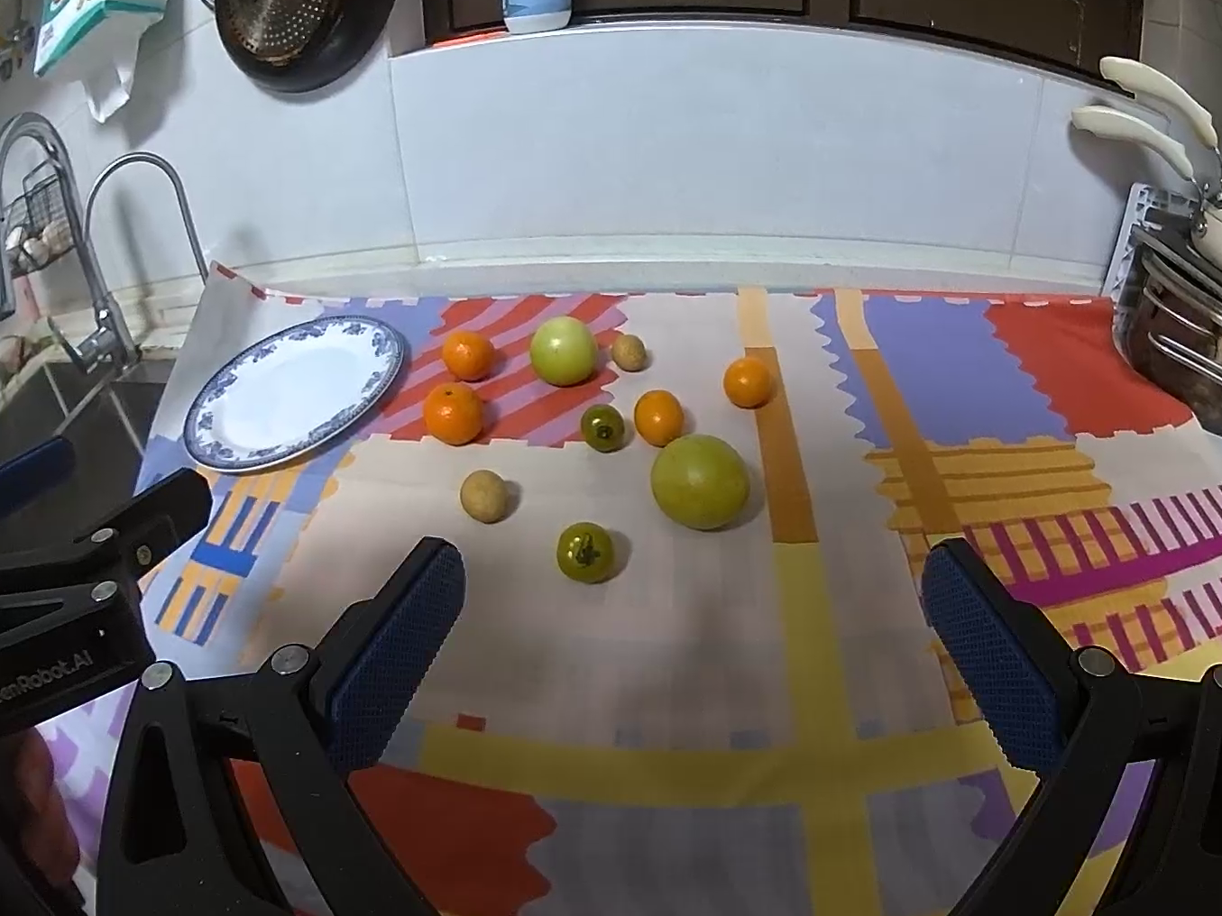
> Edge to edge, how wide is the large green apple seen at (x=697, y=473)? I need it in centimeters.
4.9
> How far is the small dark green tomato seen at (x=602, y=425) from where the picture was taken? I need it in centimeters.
33.0
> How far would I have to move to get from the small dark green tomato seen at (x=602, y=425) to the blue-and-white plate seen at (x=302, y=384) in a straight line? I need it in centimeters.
28.9
